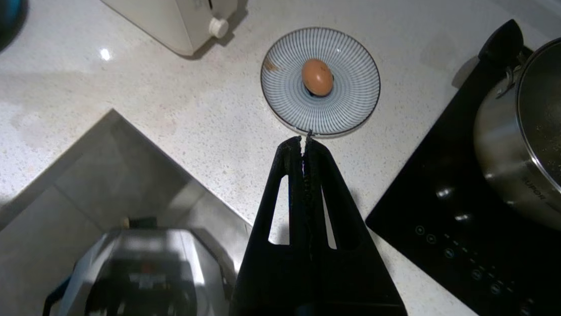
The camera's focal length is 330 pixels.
Prompt: Say the depth of pixel x=451, y=9.
Response: 60.2 centimetres

Prompt: What is the distance between pixel x=12, y=12 and pixel x=451, y=9, measured point to point?
Response: 74.2 centimetres

Prompt: How far back from the lens is pixel x=490, y=278?
Response: 44.7 centimetres

Prompt: Under 38 centimetres from the camera, pixel x=189, y=143?
Response: No

Prompt: Where along the depth axis is pixel x=33, y=13, counting from the camera?
Response: 52.0 centimetres

Prompt: How far back from the lens is pixel x=30, y=30?
Response: 51.0 centimetres

Prompt: Estimate the distance from the camera to pixel x=282, y=25.
Response: 55.7 centimetres

Prompt: I need to know: is pixel x=12, y=12 over 33 centimetres from the camera?
Response: Yes

